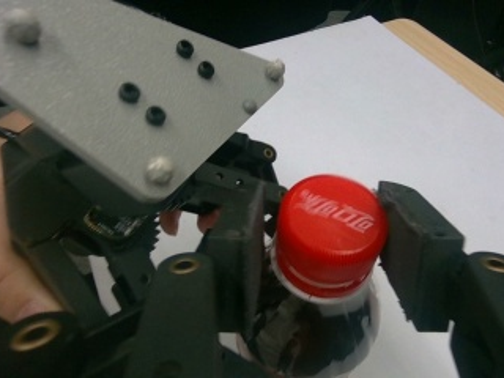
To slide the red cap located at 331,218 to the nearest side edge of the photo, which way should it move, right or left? Right
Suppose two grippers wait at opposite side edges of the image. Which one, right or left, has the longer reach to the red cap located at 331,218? Left
